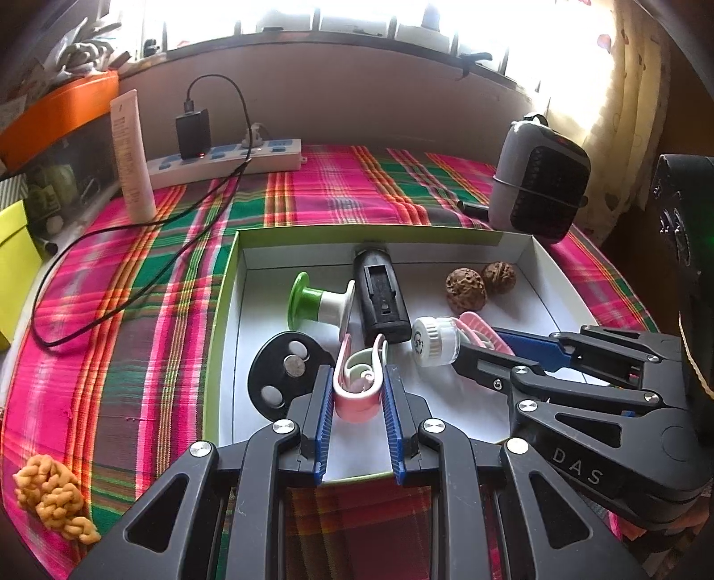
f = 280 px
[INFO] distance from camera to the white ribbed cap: 13 centimeters
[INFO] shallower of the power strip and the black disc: The black disc
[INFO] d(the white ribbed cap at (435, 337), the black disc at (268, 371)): 8 centimeters
